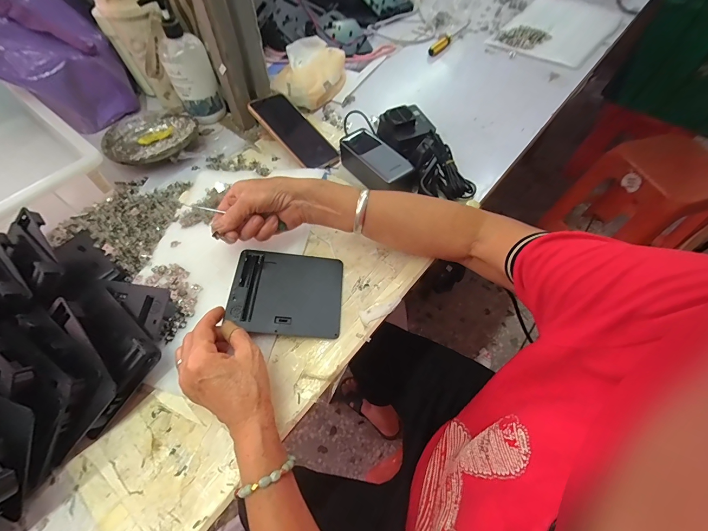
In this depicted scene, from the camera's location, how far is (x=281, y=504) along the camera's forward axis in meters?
0.27

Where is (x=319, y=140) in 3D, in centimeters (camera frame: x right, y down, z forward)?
(-6.0, -21.6, 54.9)

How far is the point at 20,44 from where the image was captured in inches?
19.42

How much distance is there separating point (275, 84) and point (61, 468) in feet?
2.13

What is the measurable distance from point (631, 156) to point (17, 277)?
56.46 inches

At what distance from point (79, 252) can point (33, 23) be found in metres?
0.40

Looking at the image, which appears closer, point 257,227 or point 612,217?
point 257,227

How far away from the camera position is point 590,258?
25.8 centimetres

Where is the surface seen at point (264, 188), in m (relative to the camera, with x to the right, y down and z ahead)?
(-0.104, -0.089, 0.369)

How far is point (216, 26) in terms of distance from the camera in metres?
0.45

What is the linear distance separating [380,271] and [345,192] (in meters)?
0.11

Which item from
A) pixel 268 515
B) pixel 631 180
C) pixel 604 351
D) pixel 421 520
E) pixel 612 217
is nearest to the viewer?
pixel 604 351

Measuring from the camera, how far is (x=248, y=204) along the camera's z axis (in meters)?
0.37

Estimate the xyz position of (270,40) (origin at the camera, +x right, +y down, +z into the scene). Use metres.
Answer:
(-0.188, -0.501, 0.713)

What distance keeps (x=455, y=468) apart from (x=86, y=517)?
36.1 centimetres

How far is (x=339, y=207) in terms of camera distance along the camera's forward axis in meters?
0.39

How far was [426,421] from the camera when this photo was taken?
0.59 meters

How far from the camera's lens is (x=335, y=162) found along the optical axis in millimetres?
546

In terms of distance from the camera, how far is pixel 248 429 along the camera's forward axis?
0.934 ft

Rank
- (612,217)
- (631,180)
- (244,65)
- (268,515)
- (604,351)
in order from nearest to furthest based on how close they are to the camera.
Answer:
1. (604,351)
2. (268,515)
3. (244,65)
4. (631,180)
5. (612,217)

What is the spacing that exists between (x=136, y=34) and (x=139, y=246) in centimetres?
34.4

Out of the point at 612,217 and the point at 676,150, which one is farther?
the point at 612,217
